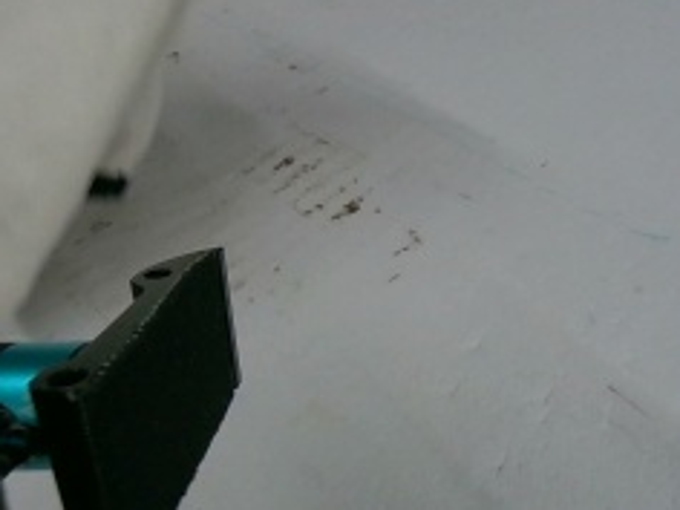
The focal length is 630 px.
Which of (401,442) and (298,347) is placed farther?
(298,347)

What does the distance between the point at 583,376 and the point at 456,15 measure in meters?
0.255

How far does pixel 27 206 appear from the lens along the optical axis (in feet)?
0.679

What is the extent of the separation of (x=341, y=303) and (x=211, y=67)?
7.65 inches

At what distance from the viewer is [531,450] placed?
0.170m

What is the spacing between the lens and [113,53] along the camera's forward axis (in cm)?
19.9

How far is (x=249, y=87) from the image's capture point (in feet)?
1.108

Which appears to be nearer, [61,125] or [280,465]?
[280,465]

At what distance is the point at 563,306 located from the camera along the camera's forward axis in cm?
20.5

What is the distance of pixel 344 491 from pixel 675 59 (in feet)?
0.890

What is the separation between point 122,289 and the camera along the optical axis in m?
0.244

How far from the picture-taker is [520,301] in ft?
0.686

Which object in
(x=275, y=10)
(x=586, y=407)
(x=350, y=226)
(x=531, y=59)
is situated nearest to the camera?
(x=586, y=407)

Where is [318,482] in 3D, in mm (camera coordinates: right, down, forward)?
(-6, 64, 175)

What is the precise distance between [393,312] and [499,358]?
0.133 ft

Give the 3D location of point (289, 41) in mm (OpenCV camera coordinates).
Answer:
(-27, -121, 369)

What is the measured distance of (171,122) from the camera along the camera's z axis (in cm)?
32.3

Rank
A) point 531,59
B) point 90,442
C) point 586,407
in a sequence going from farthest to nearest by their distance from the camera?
point 531,59 > point 586,407 > point 90,442

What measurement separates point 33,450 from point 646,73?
0.314 m

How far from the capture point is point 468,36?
0.349 meters

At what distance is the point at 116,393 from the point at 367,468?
0.119 metres

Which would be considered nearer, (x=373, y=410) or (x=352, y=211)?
(x=373, y=410)

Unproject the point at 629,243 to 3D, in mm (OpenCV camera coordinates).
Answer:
(107, -4, 220)
